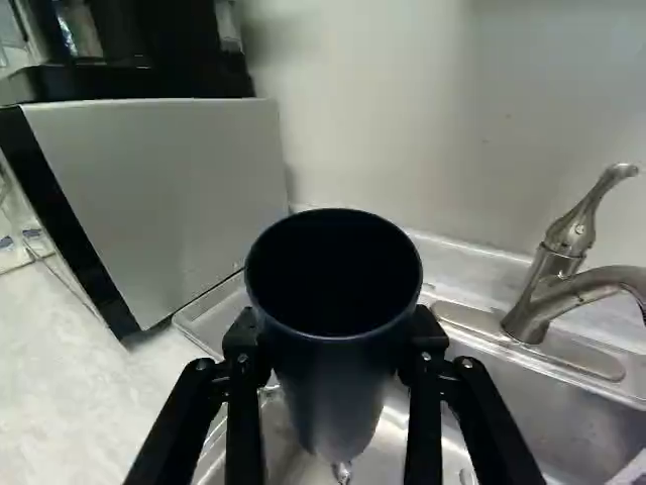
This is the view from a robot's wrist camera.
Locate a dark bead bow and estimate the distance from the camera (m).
I don't see any dark bead bow in this image.
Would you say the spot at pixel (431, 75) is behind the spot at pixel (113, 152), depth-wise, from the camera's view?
yes
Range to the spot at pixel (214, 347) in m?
0.362 m
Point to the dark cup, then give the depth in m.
(335, 394), 0.111 m
